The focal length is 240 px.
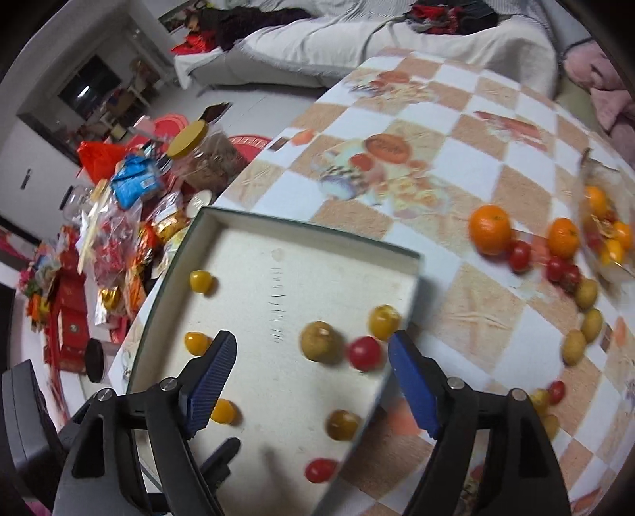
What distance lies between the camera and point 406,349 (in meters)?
0.09

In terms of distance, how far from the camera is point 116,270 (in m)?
0.44

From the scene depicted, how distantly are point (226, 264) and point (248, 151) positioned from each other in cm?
50.0

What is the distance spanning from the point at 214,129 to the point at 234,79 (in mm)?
1502

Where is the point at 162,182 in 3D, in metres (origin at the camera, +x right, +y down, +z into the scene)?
(-0.406, -0.242, 0.546)

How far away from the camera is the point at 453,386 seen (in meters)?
0.06

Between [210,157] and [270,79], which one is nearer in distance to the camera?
[210,157]

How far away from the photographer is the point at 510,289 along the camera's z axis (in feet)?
0.47

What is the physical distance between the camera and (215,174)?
475 mm

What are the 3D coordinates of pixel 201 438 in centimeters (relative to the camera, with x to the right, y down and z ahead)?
(-10.2, 15.5, 17.1)

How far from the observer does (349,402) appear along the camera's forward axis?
6.03 inches

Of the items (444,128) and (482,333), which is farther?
(444,128)

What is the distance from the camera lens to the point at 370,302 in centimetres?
17.5

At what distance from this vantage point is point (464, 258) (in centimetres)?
16.4

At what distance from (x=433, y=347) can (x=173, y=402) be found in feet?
0.52

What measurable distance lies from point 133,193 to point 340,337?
1.975 ft

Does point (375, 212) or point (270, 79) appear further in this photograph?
point (270, 79)

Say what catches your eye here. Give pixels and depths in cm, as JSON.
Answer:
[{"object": "brown longan", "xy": [320, 342], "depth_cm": 15.5}, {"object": "red tomato", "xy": [365, 352], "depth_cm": 14.5}]
